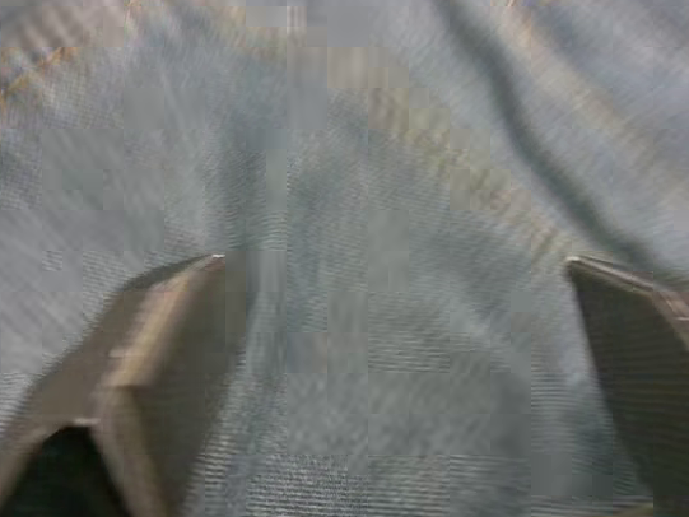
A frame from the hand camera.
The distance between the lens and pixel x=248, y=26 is 0.161 metres.
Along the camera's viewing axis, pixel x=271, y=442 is 0.101 metres out.
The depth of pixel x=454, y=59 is 0.160 metres.
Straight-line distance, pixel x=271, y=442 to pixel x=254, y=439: 0.004 metres.
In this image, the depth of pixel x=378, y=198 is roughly 0.134 metres.
